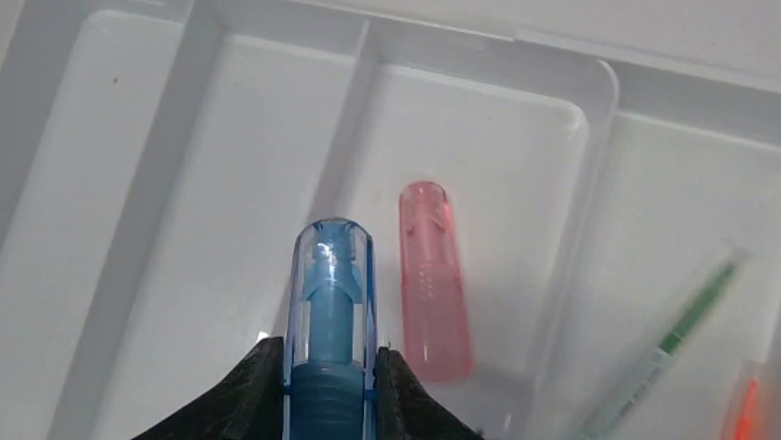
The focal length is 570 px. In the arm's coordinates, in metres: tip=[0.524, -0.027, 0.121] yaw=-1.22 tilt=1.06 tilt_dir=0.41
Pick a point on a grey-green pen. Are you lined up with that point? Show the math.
Grey-green pen: at (662, 356)
Where the gripper would land if lowered straight down: (331, 358)
Gap right in the image ≈ 0.120 m
Gap up in the image ≈ 0.006 m
Image right, in the arm's axes = (cos(yaw), sin(yaw)) = (cos(-1.22), sin(-1.22)) = (0.344, -0.939)
Image up, in the arm's axes = (-sin(yaw), cos(yaw)) = (0.939, 0.344)
Move = gap right · image right + gap up · image up = 0.120 · (0.344, -0.939) + 0.006 · (0.939, 0.344) = (0.047, -0.111) m
New position = tip + move = (0.524, -0.027) + (0.047, -0.111) = (0.571, -0.138) m
Length of the move = √(0.047² + (-0.111)²) = 0.121 m
Lined up (within 0.02 m)? 0.121 ≥ 0.02, so no
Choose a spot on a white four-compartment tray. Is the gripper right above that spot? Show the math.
White four-compartment tray: at (369, 48)
Where the gripper would land if lowered straight down: (331, 358)
Gap right in the image ≈ 0.003 m
Gap up in the image ≈ 0.141 m
Image right, in the arm's axes = (cos(yaw), sin(yaw)) = (cos(-1.22), sin(-1.22)) = (0.344, -0.939)
Image up, in the arm's axes = (-sin(yaw), cos(yaw)) = (0.939, 0.344)
Move = gap right · image right + gap up · image up = 0.003 · (0.344, -0.939) + 0.141 · (0.939, 0.344) = (0.133, 0.046) m
New position = tip + move = (0.524, -0.027) + (0.133, 0.046) = (0.657, 0.019) m
Length of the move = √(0.133² + 0.046²) = 0.141 m
Lined up (within 0.02 m)? 0.141 ≥ 0.02, so no
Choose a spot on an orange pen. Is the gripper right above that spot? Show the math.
Orange pen: at (747, 409)
Where the gripper would land if lowered straight down: (331, 358)
Gap right in the image ≈ 0.150 m
Gap up in the image ≈ -0.014 m
Image right, in the arm's axes = (cos(yaw), sin(yaw)) = (cos(-1.22), sin(-1.22)) = (0.344, -0.939)
Image up, in the arm's axes = (-sin(yaw), cos(yaw)) = (0.939, 0.344)
Move = gap right · image right + gap up · image up = 0.150 · (0.344, -0.939) + (-0.014) · (0.939, 0.344) = (0.038, -0.146) m
New position = tip + move = (0.524, -0.027) + (0.038, -0.146) = (0.562, -0.173) m
Length of the move = √(0.038² + (-0.146)²) = 0.151 m
Lined up (within 0.02 m)? 0.151 ≥ 0.02, so no
